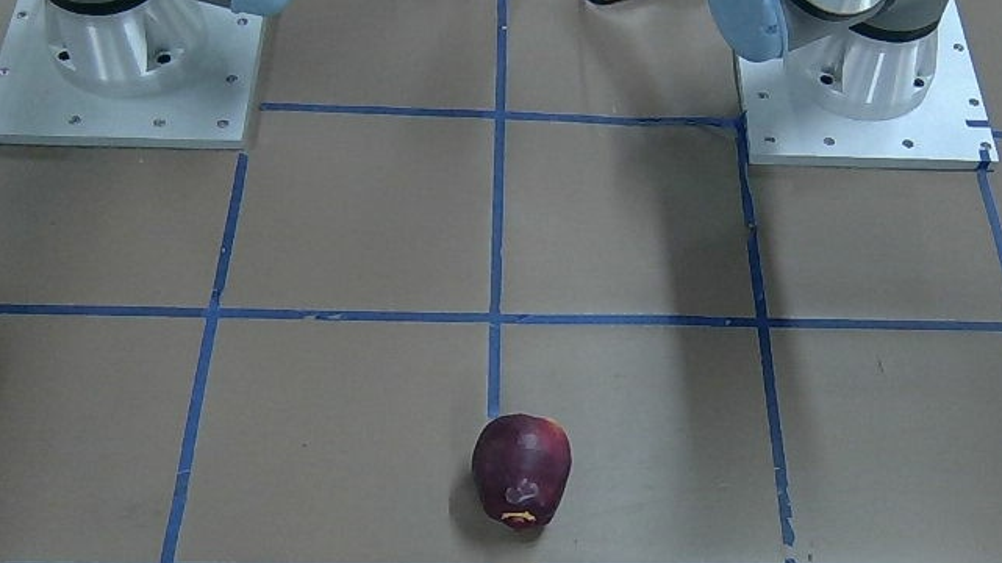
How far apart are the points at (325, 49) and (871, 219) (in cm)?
58.3
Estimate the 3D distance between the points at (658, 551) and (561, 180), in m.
0.392
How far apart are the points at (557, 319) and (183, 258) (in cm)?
34.4
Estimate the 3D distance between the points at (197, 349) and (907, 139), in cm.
70.9
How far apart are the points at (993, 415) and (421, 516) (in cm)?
49.8
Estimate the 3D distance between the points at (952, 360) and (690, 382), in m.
0.241
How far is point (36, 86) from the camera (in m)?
1.060
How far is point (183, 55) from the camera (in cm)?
106.6
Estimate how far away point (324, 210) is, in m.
1.029
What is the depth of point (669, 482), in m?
0.898
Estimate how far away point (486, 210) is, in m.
1.030
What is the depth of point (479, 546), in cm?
86.0
